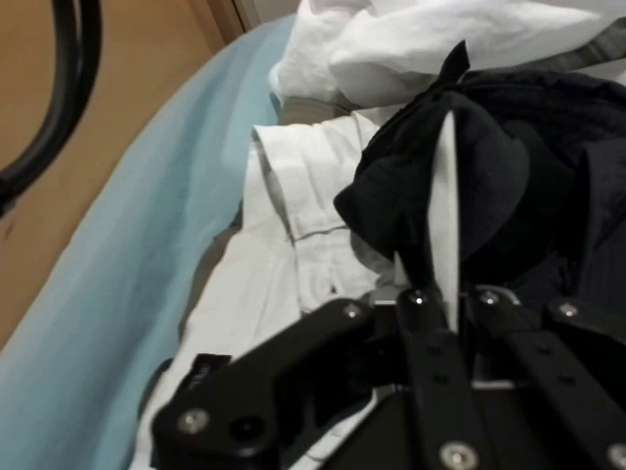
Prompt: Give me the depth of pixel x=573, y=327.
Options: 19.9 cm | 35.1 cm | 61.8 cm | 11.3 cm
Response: 11.3 cm

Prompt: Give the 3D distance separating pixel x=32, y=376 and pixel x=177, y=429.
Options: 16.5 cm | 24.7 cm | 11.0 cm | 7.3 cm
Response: 24.7 cm

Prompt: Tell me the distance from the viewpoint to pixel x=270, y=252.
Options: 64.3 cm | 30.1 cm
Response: 30.1 cm

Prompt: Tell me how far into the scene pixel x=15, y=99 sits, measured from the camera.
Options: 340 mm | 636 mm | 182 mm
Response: 340 mm

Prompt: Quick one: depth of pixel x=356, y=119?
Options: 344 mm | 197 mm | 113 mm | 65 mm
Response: 344 mm

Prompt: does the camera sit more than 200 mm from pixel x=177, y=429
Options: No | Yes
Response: No

